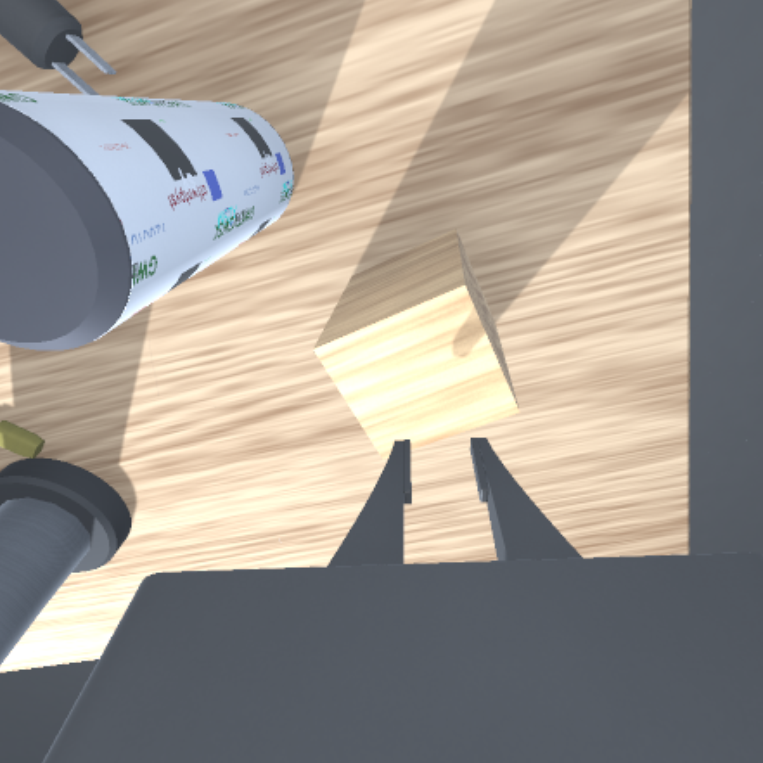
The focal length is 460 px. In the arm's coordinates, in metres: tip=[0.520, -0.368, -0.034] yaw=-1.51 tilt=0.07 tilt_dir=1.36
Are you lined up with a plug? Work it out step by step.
Plug: at (14, 4)
Going straight down, the gripper lands at: (440, 419)
Gap right in the image ~ -0.154 m
Gap up in the image ~ 0.137 m
Image right, in the arm's axes = (cos(yaw), sin(yaw)) = (cos(-1.51), sin(-1.51)) = (0.061, -0.998)
Image up, in the arm's axes = (-sin(yaw), cos(yaw)) = (0.998, 0.061)
Move = gap right * image right + gap up * image up = -0.154 * (0.061, -0.998) + 0.137 * (0.998, 0.061) = (0.127, 0.162) m
Target = tip + move = (0.520, -0.368) + (0.127, 0.162) = (0.647, -0.206) m
Distance to move = sqrt(0.127**2 + 0.162**2) = 0.206 m
Lined up (within 0.02 m)? 0.206 >= 0.02, so no
